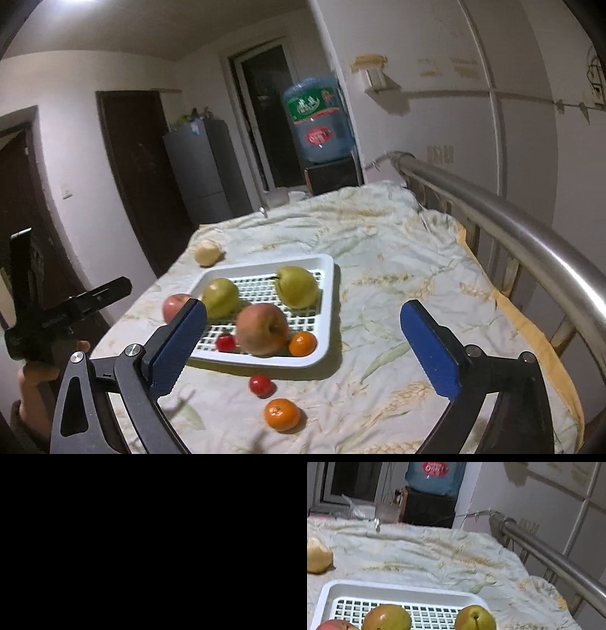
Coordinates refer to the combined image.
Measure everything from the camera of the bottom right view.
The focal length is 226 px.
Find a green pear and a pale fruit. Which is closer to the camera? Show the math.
Green pear: at (475, 624), depth: about 33.6 cm
Pale fruit: at (315, 556), depth: about 41.4 cm
Depths: 33.6 < 41.4
Answer: green pear
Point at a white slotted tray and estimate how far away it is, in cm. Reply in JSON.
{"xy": [394, 589], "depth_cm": 41.3}
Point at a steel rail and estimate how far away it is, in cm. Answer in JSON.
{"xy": [580, 576], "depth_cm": 52.6}
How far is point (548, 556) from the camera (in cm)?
64.3
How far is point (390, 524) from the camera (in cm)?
66.9
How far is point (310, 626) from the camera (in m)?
0.301
